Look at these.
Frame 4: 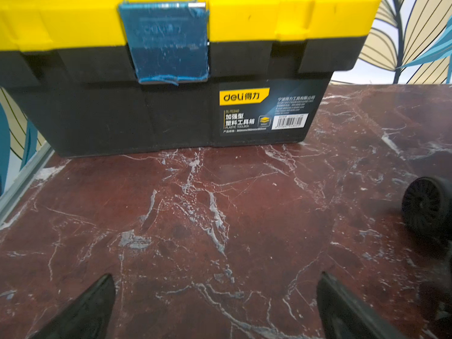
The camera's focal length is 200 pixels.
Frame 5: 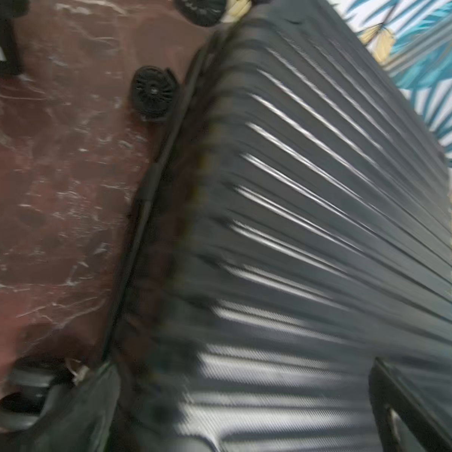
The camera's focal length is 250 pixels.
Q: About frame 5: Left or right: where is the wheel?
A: left
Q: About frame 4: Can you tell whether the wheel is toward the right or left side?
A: right
